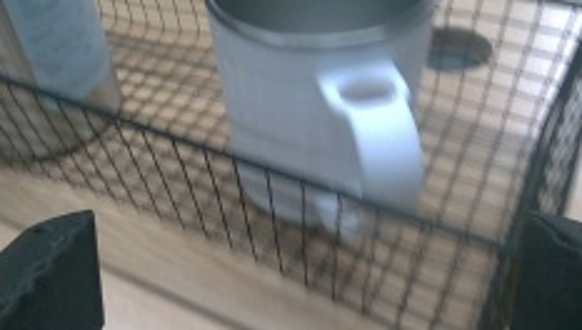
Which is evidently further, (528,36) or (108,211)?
(528,36)

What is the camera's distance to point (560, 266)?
8.4cm

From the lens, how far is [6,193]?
278mm

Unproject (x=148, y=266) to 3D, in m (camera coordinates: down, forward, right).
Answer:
(0.047, 0.243, -0.065)

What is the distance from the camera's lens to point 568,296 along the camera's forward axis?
0.082m

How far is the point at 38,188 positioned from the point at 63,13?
0.091 metres

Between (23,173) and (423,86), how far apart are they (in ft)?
0.757

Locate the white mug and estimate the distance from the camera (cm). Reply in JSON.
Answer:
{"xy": [318, 73], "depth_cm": 18.6}

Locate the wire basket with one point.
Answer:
[533,188]

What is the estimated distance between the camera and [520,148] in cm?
28.7

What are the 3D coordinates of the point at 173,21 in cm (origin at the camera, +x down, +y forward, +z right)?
(-10.0, 38.4, -8.3)

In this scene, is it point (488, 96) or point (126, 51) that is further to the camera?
point (126, 51)

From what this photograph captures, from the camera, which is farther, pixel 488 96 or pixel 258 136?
pixel 488 96

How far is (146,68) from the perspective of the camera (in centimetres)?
34.8

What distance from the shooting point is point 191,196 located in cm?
27.1

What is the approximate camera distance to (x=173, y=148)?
295 millimetres

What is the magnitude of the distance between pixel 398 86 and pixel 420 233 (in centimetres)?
9.0

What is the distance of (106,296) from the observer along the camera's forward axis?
0.232m

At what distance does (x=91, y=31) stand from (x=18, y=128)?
6.3cm
